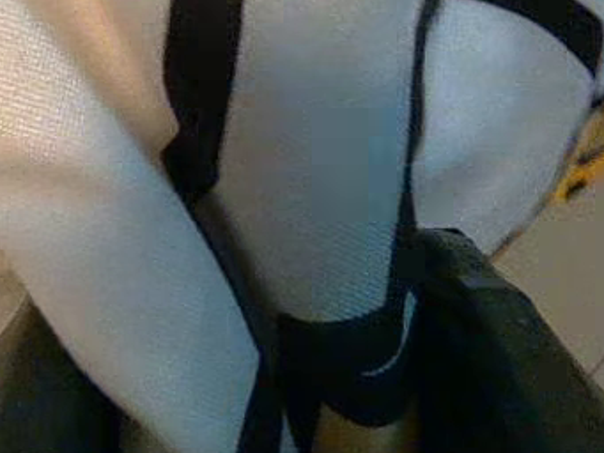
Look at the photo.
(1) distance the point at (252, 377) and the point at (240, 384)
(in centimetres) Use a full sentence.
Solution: The actual distance between the point at (252, 377) and the point at (240, 384) is close to 0.2 cm.
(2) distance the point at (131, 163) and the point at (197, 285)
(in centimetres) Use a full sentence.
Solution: The actual distance between the point at (131, 163) and the point at (197, 285) is close to 1.2 cm.
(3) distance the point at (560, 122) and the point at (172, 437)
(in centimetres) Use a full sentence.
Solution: The actual distance between the point at (560, 122) and the point at (172, 437) is close to 7.8 cm.
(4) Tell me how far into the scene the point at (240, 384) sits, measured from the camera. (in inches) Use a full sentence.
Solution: The camera is separated from the point at (240, 384) by 2.5 in.
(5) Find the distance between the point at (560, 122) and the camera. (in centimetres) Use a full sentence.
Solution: From the viewpoint of this photo, the point at (560, 122) is 11.1 cm away.
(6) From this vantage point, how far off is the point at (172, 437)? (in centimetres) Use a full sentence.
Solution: In camera coordinates, the point at (172, 437) has a depth of 6.0 cm.
